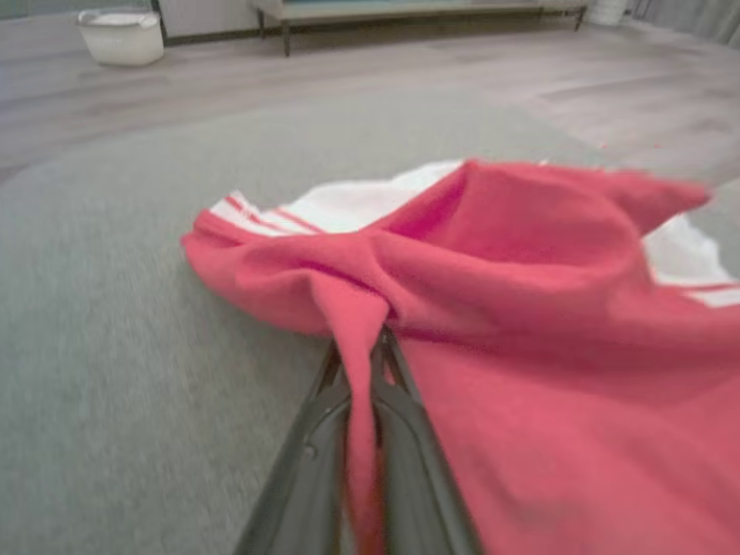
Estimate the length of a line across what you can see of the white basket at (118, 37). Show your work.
Physical span ~ 28.8 cm
Opposite edges: (83, 37), (161, 37)
Span in pixels = 161 - 83 = 78 px
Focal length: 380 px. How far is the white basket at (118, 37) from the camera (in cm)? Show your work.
Distance from the camera = focal length * physical span / span in pixels = 380 * 28.8 / 78 = 140.3 cm
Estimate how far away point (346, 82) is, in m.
1.477
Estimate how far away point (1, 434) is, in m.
0.145
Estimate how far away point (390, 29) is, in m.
2.072
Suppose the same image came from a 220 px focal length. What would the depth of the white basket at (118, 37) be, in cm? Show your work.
Distance from the camera = focal length * physical span / span in pixels = 220 * 28.8 / 78 = 81.2 cm
